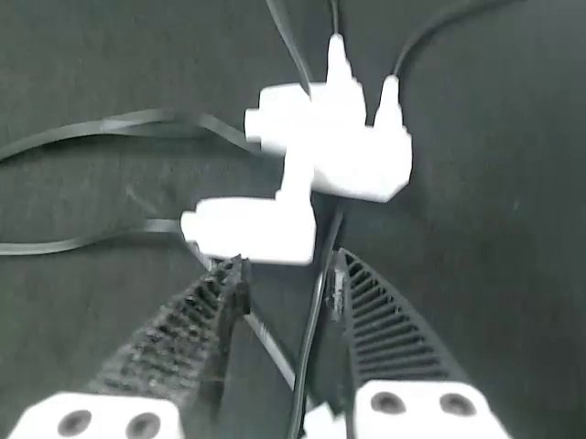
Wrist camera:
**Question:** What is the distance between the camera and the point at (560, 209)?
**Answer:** roughly 20.4 centimeters

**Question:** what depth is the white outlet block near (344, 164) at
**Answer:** roughly 18.4 centimeters

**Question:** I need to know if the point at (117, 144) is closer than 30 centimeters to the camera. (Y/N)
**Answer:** Y

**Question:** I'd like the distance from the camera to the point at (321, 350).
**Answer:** roughly 18.7 centimeters

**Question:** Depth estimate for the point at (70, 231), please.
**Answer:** roughly 19.8 centimeters

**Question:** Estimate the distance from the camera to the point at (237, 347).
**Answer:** roughly 18.7 centimeters

